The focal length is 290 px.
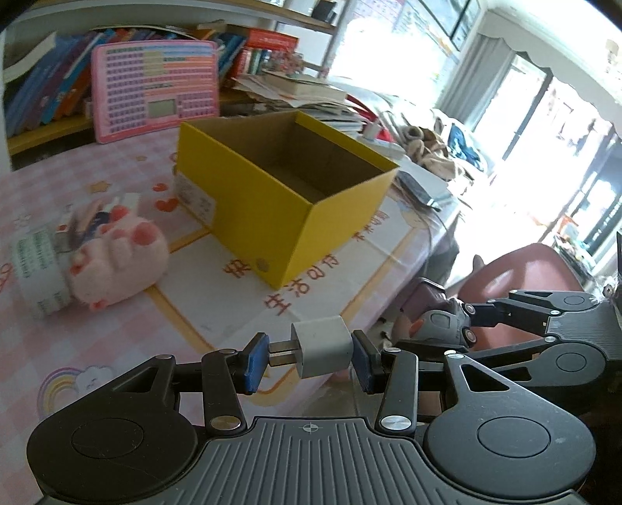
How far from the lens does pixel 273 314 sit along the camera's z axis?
11.83 inches

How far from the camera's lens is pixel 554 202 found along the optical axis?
301.1 centimetres

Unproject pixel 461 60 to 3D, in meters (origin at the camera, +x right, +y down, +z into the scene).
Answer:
(1.763, -2.458, 2.424)

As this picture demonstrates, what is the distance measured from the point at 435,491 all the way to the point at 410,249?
474mm

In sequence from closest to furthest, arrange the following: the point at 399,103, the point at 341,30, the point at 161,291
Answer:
the point at 161,291
the point at 341,30
the point at 399,103

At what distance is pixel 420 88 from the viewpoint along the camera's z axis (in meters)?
2.17

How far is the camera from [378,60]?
1.45m

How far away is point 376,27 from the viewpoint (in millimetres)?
1203

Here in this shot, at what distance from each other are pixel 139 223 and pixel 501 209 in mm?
4263

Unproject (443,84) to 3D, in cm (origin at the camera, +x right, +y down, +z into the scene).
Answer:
(148.0, -207.6, 253.6)

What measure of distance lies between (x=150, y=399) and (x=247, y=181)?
248 mm

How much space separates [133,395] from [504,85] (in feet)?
14.25

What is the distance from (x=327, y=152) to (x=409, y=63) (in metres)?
1.99

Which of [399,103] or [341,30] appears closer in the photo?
[341,30]

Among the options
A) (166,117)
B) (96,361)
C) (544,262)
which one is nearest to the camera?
(96,361)

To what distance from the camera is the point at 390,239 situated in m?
0.48

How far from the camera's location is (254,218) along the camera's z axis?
293 mm

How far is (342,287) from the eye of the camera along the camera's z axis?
14.29 inches

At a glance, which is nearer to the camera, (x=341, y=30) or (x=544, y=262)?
(x=544, y=262)

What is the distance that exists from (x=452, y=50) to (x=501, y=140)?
1.51 meters

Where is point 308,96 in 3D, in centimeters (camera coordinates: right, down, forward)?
(-0.8, -45.0, 66.4)

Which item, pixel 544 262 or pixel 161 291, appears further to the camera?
pixel 544 262

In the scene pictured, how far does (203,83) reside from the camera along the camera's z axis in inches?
21.78
